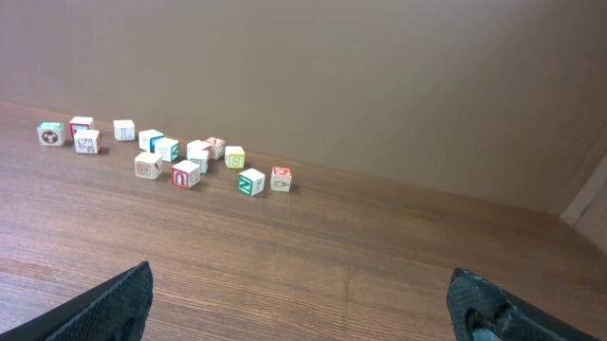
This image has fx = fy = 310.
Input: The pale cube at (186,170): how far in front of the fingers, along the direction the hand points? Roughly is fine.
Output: Only counting the approach direction, the pale cube at (186,170) is forward of the fingertip plane by 13 in.
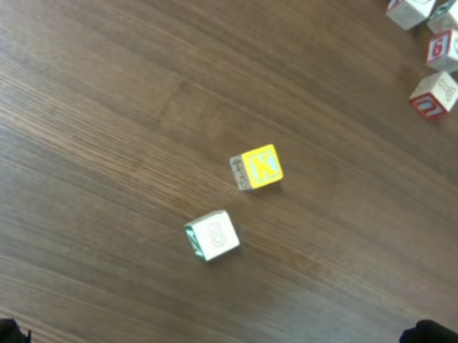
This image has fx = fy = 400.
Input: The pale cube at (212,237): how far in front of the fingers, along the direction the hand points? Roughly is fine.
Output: Only counting the approach direction, the pale cube at (212,237) is forward of the fingertip plane by 8 in.
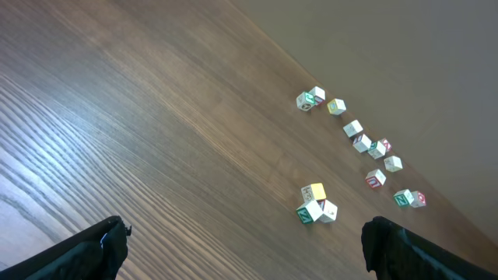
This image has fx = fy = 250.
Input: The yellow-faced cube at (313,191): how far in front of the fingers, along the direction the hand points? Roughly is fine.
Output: Only counting the approach direction, the yellow-faced cube at (313,191) is forward of the fingertip plane by 12 in.
